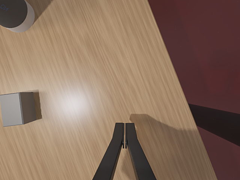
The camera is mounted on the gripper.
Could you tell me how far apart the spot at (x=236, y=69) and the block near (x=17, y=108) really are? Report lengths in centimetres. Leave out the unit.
122.7

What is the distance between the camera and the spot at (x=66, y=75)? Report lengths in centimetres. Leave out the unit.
20.0

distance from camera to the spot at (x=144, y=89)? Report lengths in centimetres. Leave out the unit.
19.7

